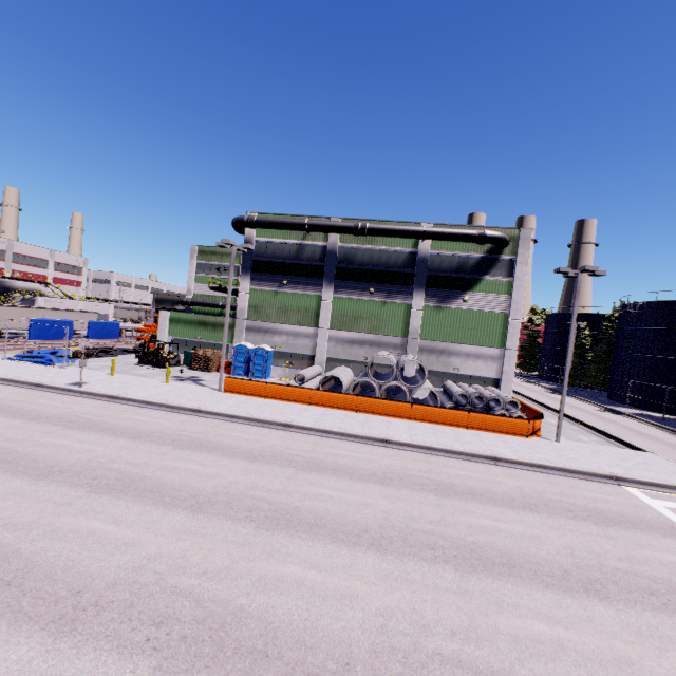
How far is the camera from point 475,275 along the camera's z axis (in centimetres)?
2866

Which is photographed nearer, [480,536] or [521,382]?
[480,536]

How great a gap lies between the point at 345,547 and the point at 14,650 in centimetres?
605

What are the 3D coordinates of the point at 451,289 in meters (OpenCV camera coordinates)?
(9.74, -4.12, 28.98)

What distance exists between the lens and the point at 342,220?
99.8ft

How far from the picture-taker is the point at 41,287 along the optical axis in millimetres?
70500

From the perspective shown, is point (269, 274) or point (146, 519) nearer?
point (146, 519)

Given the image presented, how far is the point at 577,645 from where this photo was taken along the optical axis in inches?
247

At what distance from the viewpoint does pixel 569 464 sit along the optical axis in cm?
1576

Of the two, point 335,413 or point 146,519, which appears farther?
point 335,413

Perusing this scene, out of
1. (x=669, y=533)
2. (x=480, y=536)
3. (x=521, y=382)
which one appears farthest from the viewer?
(x=521, y=382)

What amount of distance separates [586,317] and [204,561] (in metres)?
65.3

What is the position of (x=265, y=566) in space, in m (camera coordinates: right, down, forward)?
(-1.58, 5.01, 7.40)

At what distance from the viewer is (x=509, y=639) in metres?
6.25

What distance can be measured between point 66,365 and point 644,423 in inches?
1900

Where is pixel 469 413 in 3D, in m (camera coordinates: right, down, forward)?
(7.77, 4.46, 19.97)

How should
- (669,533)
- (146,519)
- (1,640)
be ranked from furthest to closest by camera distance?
(669,533) > (146,519) > (1,640)

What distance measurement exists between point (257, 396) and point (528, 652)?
1839 centimetres

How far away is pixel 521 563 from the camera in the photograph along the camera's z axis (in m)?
8.49

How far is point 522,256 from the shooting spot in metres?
27.9

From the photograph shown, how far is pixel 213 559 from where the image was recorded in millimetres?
7453

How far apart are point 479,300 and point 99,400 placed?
27736mm

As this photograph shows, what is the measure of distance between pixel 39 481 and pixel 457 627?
11.5 meters
